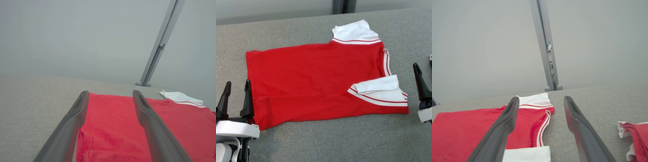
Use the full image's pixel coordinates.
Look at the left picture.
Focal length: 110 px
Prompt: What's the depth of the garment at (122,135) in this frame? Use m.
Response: roughly 0.211 m

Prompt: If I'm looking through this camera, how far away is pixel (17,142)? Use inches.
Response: roughly 6.9 in

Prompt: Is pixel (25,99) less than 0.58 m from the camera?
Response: yes

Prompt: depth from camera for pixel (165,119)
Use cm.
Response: roughly 27.1 cm

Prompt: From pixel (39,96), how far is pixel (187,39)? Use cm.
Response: roughly 76.4 cm

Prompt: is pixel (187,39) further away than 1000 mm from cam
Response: no

